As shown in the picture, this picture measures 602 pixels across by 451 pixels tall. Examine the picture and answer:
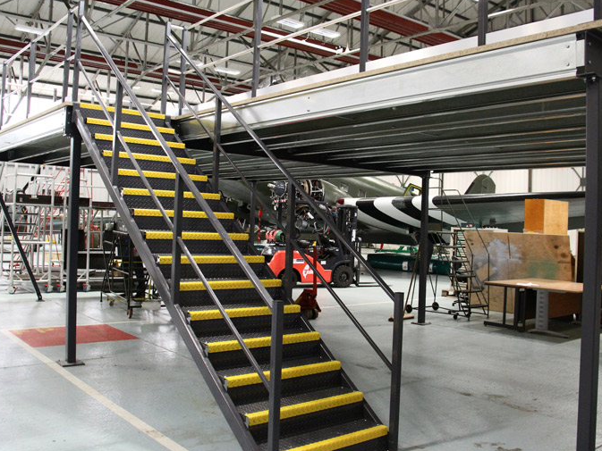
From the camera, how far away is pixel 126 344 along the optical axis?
284 inches

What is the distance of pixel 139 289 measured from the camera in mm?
10335

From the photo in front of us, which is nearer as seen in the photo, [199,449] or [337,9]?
[199,449]

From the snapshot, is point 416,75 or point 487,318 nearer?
point 416,75

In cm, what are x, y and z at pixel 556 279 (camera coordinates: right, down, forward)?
(480, 102, 1002)

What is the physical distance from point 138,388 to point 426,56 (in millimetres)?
3990

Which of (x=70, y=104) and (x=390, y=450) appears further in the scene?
(x=70, y=104)

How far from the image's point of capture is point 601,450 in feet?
13.2

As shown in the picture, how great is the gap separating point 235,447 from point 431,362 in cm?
354

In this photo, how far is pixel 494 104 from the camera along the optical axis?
4049mm

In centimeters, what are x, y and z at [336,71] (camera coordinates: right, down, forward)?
(34, -148, 519)

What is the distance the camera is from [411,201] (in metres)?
14.7

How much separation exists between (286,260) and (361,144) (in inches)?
86.5

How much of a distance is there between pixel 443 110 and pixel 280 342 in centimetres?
234

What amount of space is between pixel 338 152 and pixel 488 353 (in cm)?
345

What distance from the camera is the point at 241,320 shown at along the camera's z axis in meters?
4.58

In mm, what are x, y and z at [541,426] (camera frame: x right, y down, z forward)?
(2034, 1701, 4521)

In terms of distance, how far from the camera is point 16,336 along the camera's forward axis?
7.45 metres

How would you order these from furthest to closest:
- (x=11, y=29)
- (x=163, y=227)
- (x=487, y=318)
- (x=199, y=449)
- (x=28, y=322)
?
(x=11, y=29)
(x=487, y=318)
(x=28, y=322)
(x=163, y=227)
(x=199, y=449)

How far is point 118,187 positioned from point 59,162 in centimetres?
528

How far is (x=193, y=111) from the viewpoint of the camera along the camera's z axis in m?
5.97

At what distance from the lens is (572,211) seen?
1209cm

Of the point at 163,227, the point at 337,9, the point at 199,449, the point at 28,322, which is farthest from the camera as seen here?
the point at 337,9
